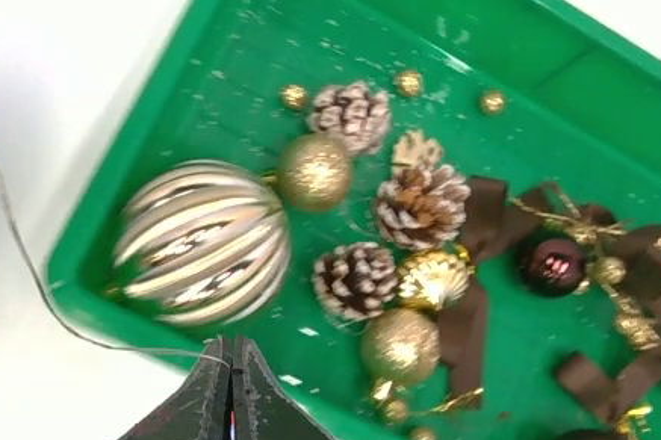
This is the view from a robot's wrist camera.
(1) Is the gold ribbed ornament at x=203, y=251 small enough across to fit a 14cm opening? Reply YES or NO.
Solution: YES
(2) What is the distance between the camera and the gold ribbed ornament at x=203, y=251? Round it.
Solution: approx. 22cm
